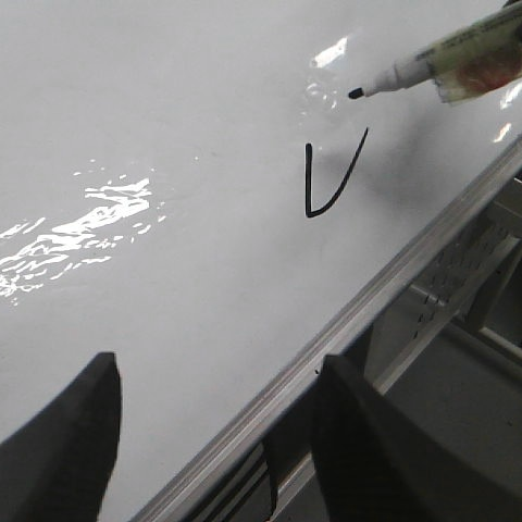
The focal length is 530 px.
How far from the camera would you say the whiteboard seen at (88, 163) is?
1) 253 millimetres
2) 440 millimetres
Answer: 1
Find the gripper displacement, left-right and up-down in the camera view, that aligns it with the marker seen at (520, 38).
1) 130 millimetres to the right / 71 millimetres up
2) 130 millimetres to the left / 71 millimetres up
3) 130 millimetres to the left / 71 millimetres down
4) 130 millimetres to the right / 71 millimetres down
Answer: 1
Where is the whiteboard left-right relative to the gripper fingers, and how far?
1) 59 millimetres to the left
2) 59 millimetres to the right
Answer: 1
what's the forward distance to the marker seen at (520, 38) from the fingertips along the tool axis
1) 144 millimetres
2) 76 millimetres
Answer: 1
